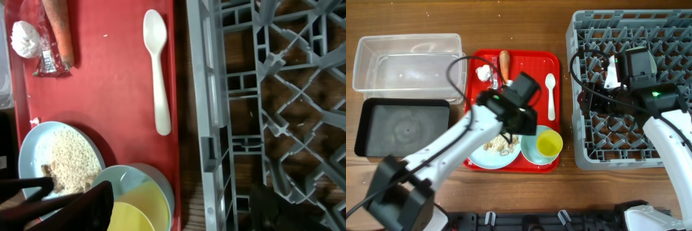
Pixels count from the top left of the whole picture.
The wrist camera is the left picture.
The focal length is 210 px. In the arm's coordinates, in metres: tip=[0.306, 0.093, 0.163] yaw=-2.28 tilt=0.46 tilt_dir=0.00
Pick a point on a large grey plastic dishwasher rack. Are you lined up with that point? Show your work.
Large grey plastic dishwasher rack: pixel (286, 96)
Where the gripper would land: (212, 148)
Gap right in the image ≈ 0.067 m
Gap up in the image ≈ 0.045 m
Image right, in the arm's axes = (cos(yaw), sin(yaw)) = (cos(-2.28), sin(-2.28)) = (-0.651, -0.759)
Image up, in the arm's axes = (-sin(yaw), cos(yaw)) = (0.759, -0.651)
Move = gap right * image right + gap up * image up = 0.067 * (-0.651, -0.759) + 0.045 * (0.759, -0.651) = (-0.009, -0.080) m
New position = tip + move = (0.306, 0.093) + (-0.009, -0.080) = (0.297, 0.013) m
Length of the move = sqrt((-0.009)^2 + (-0.080)^2) = 0.081 m
Lined up (within 0.02 m)? 0.081 >= 0.02, so no
